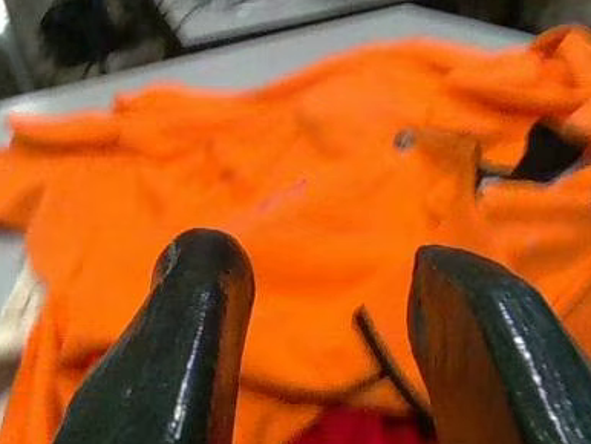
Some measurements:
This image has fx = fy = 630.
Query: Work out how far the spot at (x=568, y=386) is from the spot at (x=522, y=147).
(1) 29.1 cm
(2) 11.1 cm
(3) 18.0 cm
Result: (1) 29.1 cm
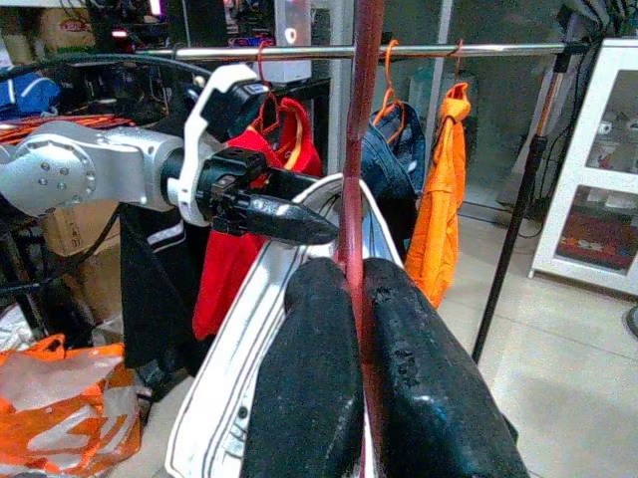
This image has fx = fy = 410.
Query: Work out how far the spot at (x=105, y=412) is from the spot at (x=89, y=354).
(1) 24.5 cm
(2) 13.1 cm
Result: (2) 13.1 cm
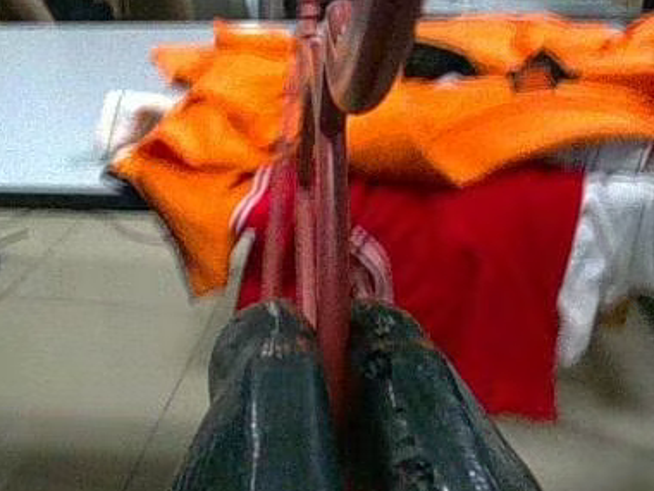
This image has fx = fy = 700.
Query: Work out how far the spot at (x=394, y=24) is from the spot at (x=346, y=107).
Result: 1.2 cm
